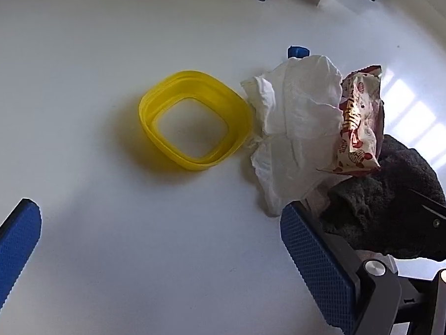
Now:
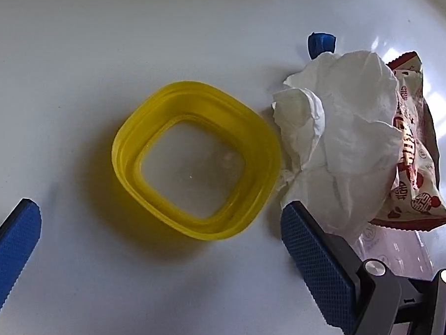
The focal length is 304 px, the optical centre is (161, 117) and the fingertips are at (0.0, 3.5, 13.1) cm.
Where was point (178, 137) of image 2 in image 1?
[183, 108]
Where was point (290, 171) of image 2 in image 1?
[260, 136]
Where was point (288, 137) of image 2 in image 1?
[258, 112]
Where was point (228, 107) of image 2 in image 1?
[220, 90]
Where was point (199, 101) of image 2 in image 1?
[201, 85]
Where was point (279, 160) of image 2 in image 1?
[251, 127]
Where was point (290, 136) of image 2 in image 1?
[258, 111]
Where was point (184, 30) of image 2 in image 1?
[196, 40]
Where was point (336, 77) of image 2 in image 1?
[296, 73]
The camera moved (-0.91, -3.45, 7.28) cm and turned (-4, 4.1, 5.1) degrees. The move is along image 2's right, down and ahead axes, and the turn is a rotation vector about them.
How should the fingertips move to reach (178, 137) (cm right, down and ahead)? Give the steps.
In image 1: (183, 108)
Lens distortion: small
With the camera's turn undone = (183, 108) rotated by (4, -4.1, -5.1) degrees = (159, 86)
Disparity in y = 86 − 137 = -51 px
Pixels from centre = 86 − 117 = -31 px
Depth = (focal length × move down − pixels from centre × move ahead) ÷ disparity = (304 × (-3.45) − (-31) × 7.28) ÷ (-51) = (-1048.8 − (-225.68)) ÷ (-51) = -823.12 ÷ (-51) = 16.1 cm
Right of the camera = (x − centre x) × depth ÷ focal length = (178 − 161) × 16.1 ÷ 304 = 0.9 cm
Down from the camera = (y − centre y) × depth ÷ focal length = (137 − 117) × 16.1 ÷ 304 = 1.1 cm
From the fingertips = (right, down, depth) − fingertips = (0.9, 1.1, 16.1) − (0.0, 3.5, 13.1) = (0.9, -2.4, 3.0) cm
If I closed now, would that point be between the fingertips? no
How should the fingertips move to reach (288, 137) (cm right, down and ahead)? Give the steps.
In image 1: (258, 112)
Lens distortion: small
With the camera's turn undone = (258, 112) rotated by (4, -4.1, -5.1) degrees = (233, 84)
Disparity in x = 233 − 288 = -55 px
Pixels from centre = 233 − 161 = 72 px
Depth = (focal length × move right − pixels from centre × move ahead) ÷ disparity = (304 × (-0.91) − 72 × 7.28) ÷ (-55) = (-276.64 − 524.16) ÷ (-55) = -800.8 ÷ (-55) = 14.6 cm
Right of the camera ≈ 6.5 cm
Down from the camera ≈ 1.0 cm
From the fingertips = (right, down, depth) − fingertips = (6.5, 1.0, 14.6) − (0.0, 3.5, 13.1) = (6.5, -2.5, 1.5) cm
If I closed now, would that point be between the fingertips? no
